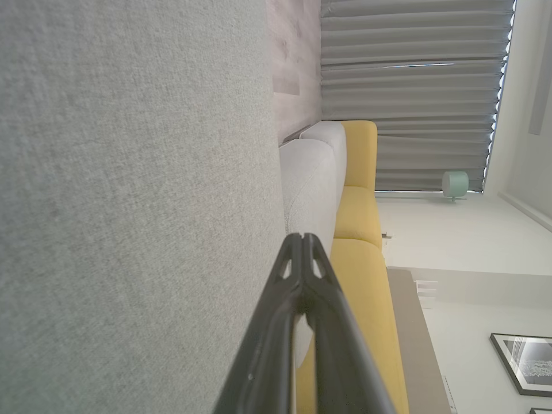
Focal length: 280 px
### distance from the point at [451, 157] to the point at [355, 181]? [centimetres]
~148.9cm.

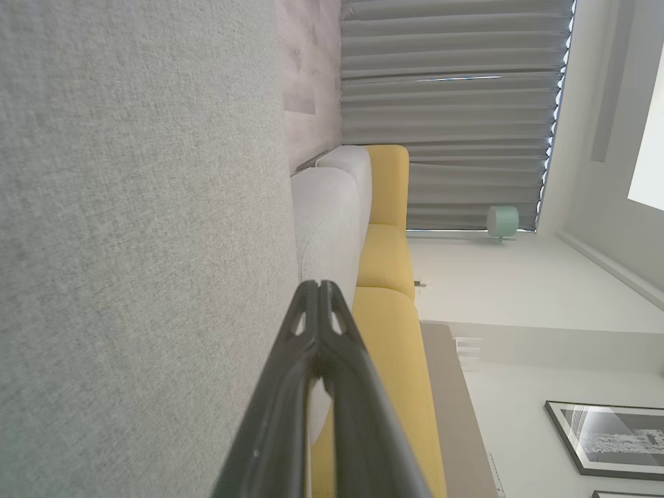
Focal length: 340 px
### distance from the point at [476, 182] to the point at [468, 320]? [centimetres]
~198.3cm.

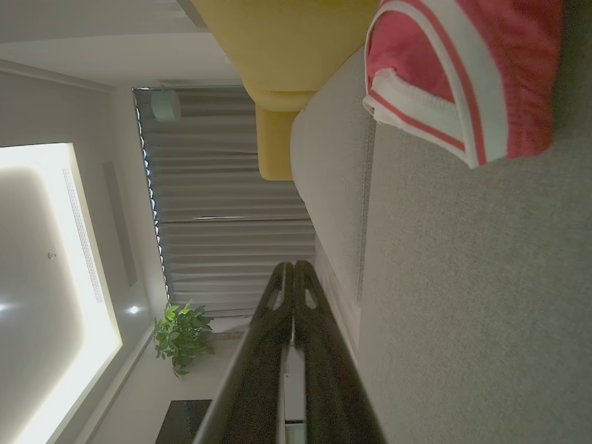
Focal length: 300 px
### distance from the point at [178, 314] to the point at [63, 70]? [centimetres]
~258.5cm.

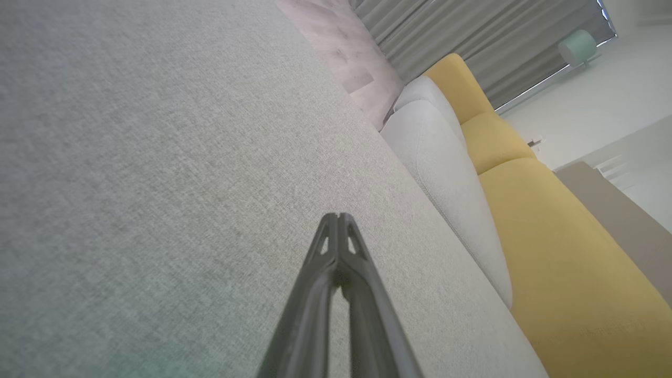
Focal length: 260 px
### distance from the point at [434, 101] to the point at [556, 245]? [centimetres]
~114.1cm.

